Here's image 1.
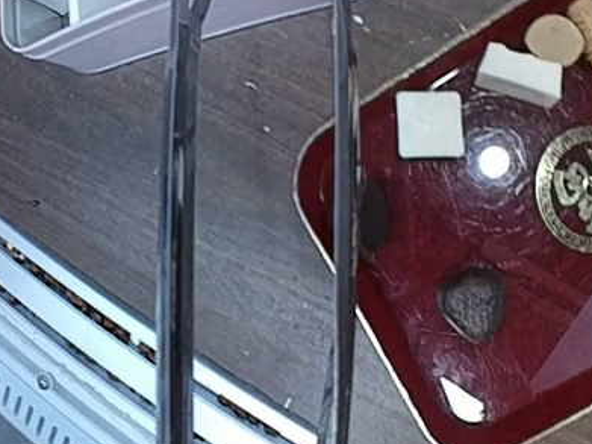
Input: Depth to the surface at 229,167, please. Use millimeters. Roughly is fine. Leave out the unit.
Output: 250
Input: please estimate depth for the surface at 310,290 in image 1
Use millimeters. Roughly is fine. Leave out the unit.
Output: 243
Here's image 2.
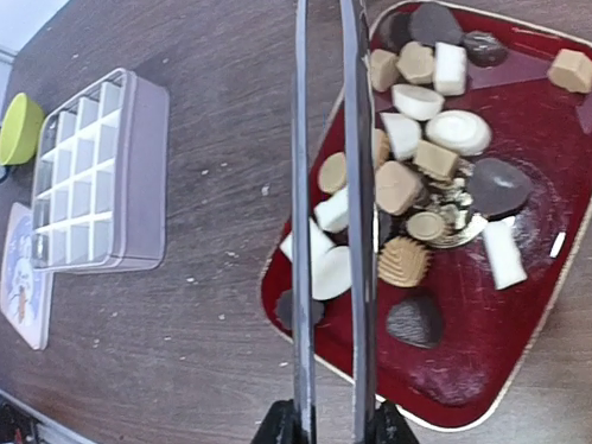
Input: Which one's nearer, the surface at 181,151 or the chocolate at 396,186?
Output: chocolate at 396,186
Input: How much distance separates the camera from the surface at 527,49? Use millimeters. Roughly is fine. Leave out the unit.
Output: 205
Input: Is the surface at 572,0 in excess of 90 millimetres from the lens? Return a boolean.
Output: true
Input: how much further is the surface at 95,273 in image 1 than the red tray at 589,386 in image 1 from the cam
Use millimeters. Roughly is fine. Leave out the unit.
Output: 71
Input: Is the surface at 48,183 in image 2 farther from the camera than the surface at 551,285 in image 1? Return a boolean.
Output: true
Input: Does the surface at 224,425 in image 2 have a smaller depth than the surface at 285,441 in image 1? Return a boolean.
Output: false
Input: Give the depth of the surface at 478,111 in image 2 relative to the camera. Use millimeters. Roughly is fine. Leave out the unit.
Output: 222
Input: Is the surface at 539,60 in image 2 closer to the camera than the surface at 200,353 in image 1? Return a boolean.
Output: true
